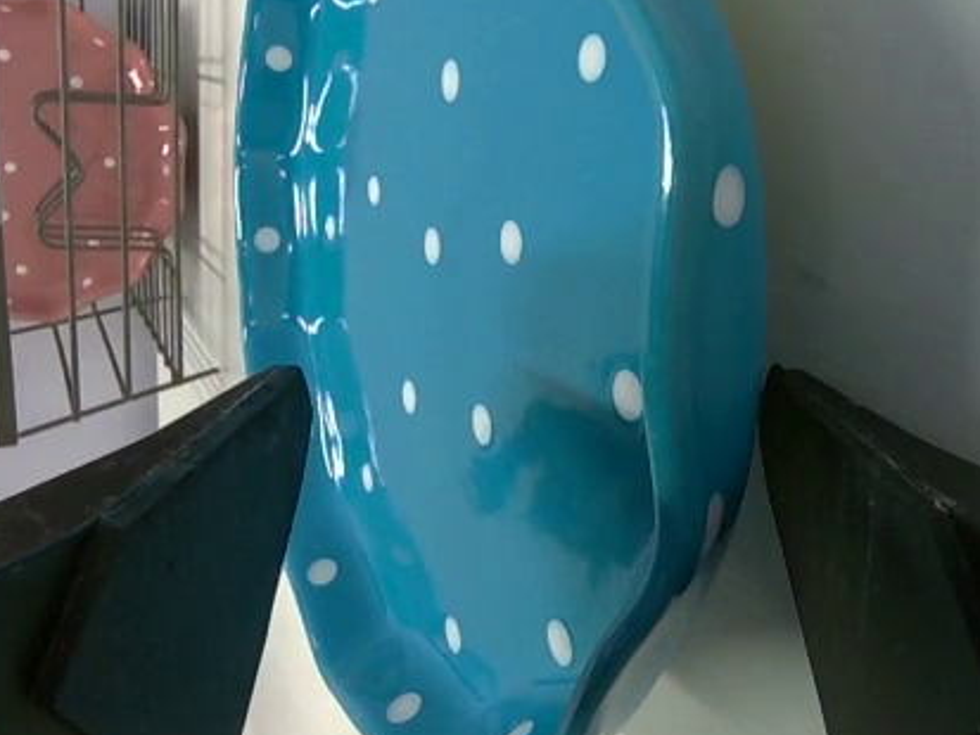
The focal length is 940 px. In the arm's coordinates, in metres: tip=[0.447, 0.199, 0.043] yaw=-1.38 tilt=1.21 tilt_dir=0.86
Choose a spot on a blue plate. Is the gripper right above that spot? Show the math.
Blue plate: at (504, 233)
Spot straight below the gripper: (549, 383)
Offset right in the picture ≈ -0.014 m
Offset up in the picture ≈ 0.024 m
Picture right, in the arm's axes = (cos(yaw), sin(yaw)) = (cos(-1.38), sin(-1.38)) = (0.190, -0.982)
Picture up, in the arm's axes = (-sin(yaw), cos(yaw)) = (0.982, 0.190)
Move = offset right · picture right + offset up · picture up = -0.014 · (0.190, -0.982) + 0.024 · (0.982, 0.190) = (0.021, 0.018) m
New position = tip + move = (0.447, 0.199) + (0.021, 0.018) = (0.468, 0.217) m
Length of the move = √(0.021² + 0.018²) = 0.028 m
Lined up (within 0.02 m)? 0.028 ≥ 0.02, so no
